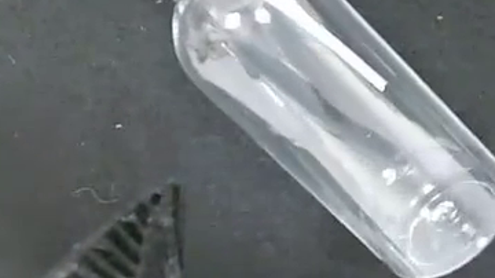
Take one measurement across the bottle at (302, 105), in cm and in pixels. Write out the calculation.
True size ≈ 4.9 cm
Opposite edges: (262, 146), (376, 32)
Size in the image = √((376 - 262)² + (146 - 32)²) = 161 px
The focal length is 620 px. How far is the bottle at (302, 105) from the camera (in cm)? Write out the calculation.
Depth = focal length · true size / size in the image = 620 · 4.9 / 161 = 18.9 cm
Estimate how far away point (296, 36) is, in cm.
17.3
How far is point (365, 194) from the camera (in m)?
0.196
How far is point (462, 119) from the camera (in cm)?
18.4
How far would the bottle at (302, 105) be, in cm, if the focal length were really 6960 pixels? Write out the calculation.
Depth = focal length · true size / size in the image = 6960 · 4.9 / 161 = 211.8 cm
